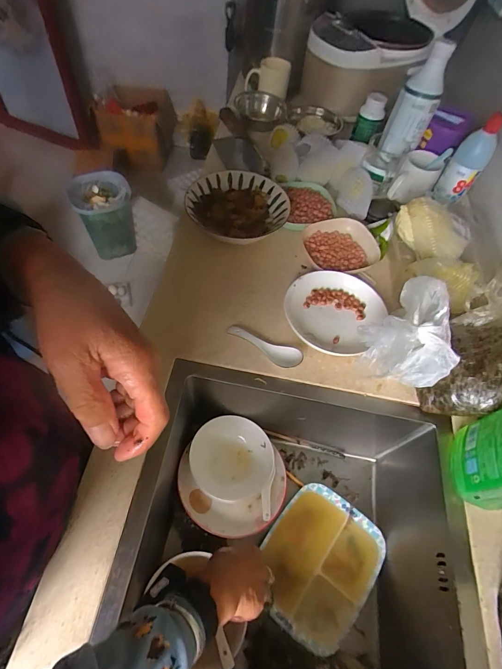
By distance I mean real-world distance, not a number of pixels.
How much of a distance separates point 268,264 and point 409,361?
320mm

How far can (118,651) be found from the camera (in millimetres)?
256

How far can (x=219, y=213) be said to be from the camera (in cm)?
70.3

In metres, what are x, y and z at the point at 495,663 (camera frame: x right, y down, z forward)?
(0.278, 0.377, 0.376)

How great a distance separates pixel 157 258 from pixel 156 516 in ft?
4.725

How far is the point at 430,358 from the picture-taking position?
1.657ft

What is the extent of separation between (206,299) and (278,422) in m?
0.272

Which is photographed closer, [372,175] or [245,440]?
[245,440]

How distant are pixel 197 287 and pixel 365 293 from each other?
307 mm

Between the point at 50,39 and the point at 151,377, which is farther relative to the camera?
the point at 50,39

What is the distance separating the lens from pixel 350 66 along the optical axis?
2.956 feet

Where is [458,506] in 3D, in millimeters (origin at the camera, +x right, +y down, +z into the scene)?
(289, 244, 477)

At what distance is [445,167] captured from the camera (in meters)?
0.744

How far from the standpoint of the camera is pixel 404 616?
540 millimetres

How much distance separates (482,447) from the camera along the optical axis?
445 millimetres

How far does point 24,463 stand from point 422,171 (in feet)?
2.874

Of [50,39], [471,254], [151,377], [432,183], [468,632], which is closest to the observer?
[151,377]

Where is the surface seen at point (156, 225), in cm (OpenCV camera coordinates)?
(-47.9, -54.0, 171.0)

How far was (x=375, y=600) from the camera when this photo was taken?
1.892 feet

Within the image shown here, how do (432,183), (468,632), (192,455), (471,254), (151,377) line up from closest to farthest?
(151,377) < (468,632) < (192,455) < (471,254) < (432,183)

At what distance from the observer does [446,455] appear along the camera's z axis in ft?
1.709

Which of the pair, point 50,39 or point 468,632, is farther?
point 50,39

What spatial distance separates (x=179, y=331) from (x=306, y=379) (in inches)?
9.00
